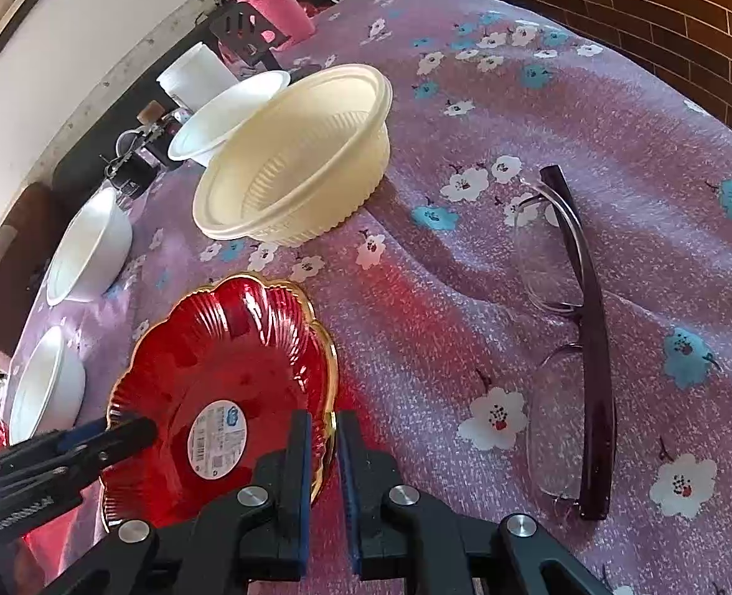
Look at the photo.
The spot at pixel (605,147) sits 16 centimeters from the camera.
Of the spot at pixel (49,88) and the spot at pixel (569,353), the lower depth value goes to the spot at pixel (569,353).
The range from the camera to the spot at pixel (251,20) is 35 centimeters.
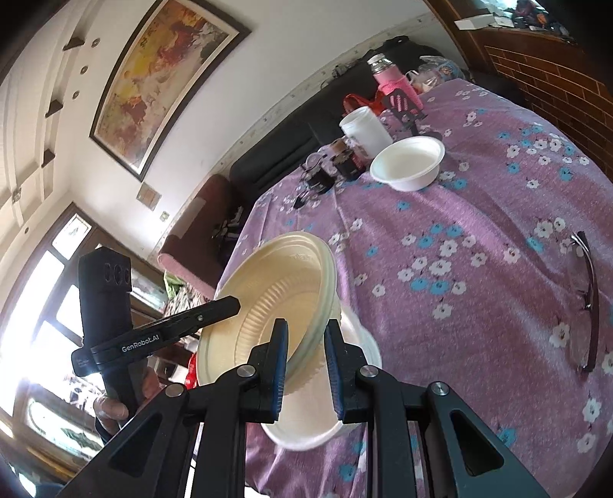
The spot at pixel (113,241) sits 270 centimeters from the camera.
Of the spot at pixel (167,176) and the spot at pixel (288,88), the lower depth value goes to the spot at pixel (288,88).
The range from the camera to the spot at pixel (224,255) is 164 centimeters.
